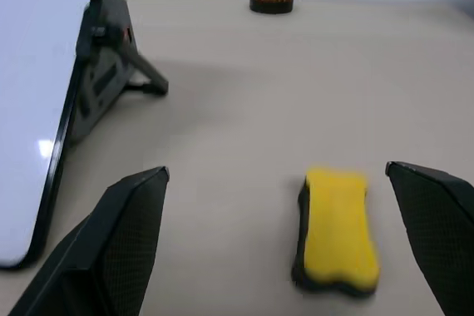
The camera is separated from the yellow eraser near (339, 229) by 182 millimetres.
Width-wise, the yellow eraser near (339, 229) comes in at 38 millimetres.
